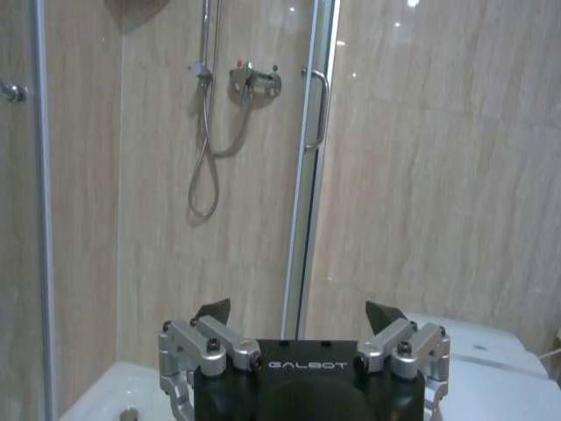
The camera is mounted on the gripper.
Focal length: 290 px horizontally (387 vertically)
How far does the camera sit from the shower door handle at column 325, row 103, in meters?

approx. 0.771 meters

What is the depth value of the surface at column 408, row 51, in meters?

approx. 1.108 meters

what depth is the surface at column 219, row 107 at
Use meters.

approx. 1.192 meters

